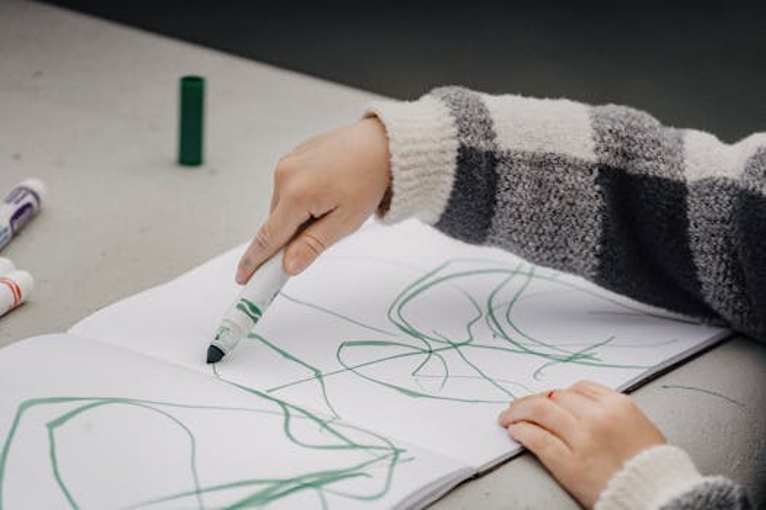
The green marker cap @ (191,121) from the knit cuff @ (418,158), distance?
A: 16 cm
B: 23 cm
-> B
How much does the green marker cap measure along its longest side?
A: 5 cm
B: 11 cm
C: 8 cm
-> A
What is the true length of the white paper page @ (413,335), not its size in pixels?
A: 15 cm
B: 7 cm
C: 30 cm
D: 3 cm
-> C
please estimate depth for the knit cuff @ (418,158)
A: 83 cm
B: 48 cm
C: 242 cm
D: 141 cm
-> A
